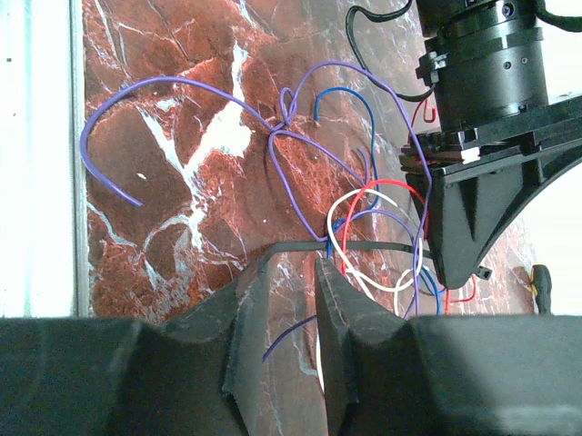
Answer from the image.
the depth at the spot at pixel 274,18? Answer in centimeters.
20.8 centimeters

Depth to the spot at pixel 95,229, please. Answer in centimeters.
11.0 centimeters

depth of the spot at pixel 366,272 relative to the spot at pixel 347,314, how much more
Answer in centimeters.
12.9 centimeters

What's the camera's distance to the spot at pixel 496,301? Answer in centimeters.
38.0 centimeters

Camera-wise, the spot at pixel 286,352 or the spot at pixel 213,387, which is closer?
the spot at pixel 213,387

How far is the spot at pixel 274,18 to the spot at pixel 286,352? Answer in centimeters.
18.4 centimeters

